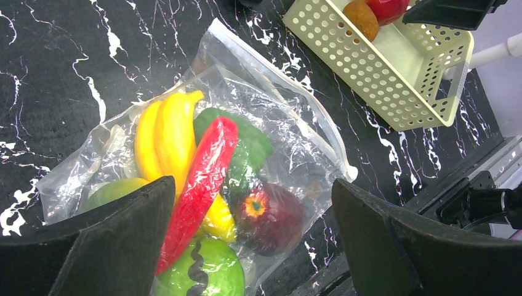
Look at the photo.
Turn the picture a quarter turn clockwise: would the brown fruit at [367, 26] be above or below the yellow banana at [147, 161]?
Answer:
below
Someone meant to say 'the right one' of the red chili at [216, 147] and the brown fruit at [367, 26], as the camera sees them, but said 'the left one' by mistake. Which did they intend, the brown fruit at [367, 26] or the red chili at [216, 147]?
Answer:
the brown fruit
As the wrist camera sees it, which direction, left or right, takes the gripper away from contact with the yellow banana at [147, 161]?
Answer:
right
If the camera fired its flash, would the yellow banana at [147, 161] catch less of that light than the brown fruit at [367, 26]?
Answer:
no
